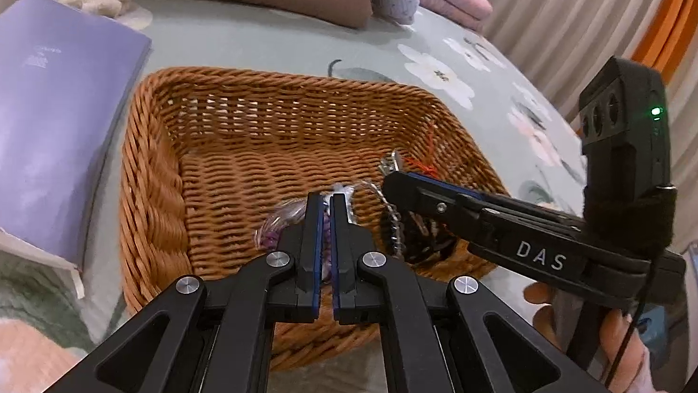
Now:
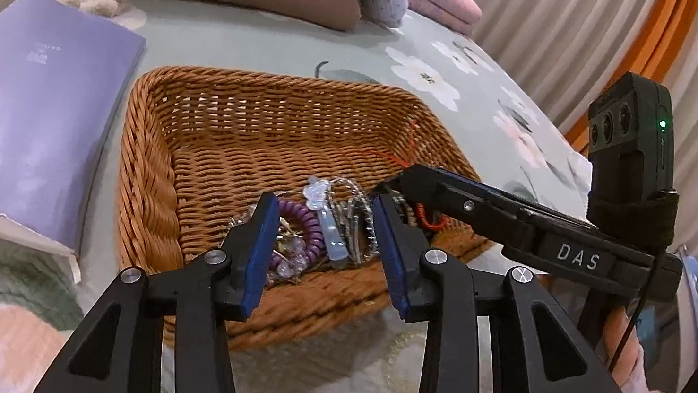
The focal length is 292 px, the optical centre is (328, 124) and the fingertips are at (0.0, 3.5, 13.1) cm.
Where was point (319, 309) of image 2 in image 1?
[341, 329]
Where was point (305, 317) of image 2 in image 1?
[327, 337]
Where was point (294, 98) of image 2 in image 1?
[308, 98]
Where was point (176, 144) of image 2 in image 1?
[183, 149]
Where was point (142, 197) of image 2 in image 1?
[146, 209]
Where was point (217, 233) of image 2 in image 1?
[229, 245]
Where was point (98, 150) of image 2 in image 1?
[101, 157]
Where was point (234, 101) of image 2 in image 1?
[244, 103]
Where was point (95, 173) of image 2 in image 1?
[98, 181]
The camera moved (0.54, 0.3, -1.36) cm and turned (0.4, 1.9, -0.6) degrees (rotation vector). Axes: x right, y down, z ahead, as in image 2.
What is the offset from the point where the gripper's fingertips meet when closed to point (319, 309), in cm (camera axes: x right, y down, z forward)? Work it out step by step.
Match in image 1: (341, 329)
Lens distortion: too large to triangulate
Depth by eye ≈ 11.9 cm
Right of the camera ≈ -0.4 cm
Down from the camera ≈ 8.8 cm
Offset = (right, down, depth) - fingertips = (-0.4, 8.8, 11.9) - (0.0, 3.5, 13.1) = (-0.4, 5.3, -1.2) cm
Between the fingers? no
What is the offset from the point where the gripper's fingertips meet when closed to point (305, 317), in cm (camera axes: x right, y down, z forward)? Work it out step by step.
Match in image 1: (327, 337)
Lens distortion: too large to triangulate
Depth by eye ≈ 11.4 cm
Right of the camera ≈ -1.1 cm
Down from the camera ≈ 8.9 cm
Offset = (right, down, depth) - fingertips = (-1.1, 8.9, 11.4) - (0.0, 3.5, 13.1) = (-1.1, 5.4, -1.7) cm
Between the fingers? no
